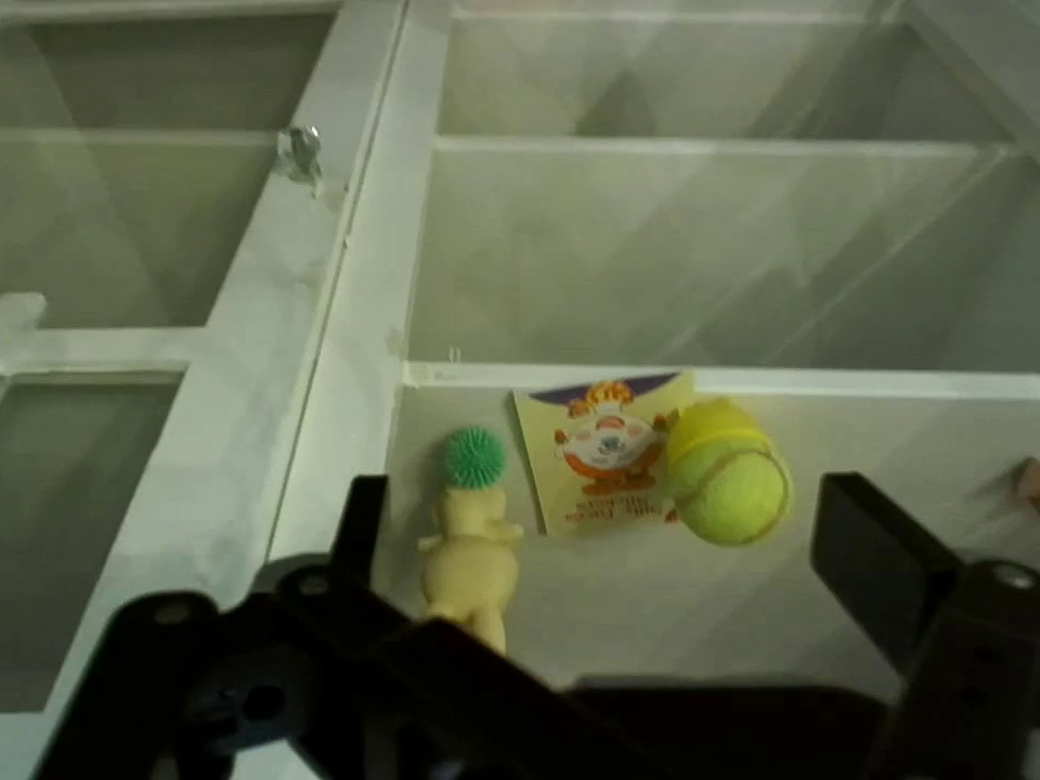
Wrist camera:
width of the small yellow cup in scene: 63 millimetres.
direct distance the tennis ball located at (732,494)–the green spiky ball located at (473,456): 146 millimetres.
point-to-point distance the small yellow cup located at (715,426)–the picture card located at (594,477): 99 millimetres.
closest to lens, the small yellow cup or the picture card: The small yellow cup.
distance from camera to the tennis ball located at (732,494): 413 millimetres.
